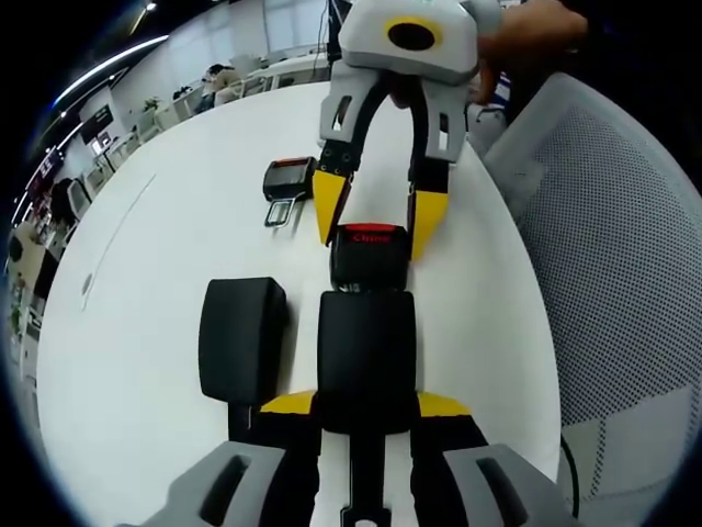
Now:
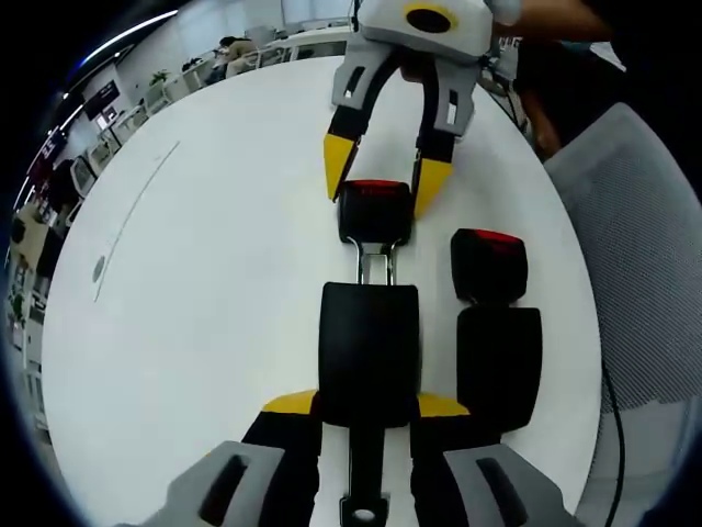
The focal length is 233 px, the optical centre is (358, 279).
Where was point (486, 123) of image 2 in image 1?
hidden
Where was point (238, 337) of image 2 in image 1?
[167, 328]
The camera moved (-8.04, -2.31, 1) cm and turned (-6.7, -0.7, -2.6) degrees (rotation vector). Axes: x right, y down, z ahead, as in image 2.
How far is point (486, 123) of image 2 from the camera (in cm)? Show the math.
In image 1: hidden, so can't triangulate
Depth ≈ 24.9 cm
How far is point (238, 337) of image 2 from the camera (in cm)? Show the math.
In image 1: (167, 328)
Lens distortion: too large to triangulate
Depth ≈ 14.2 cm
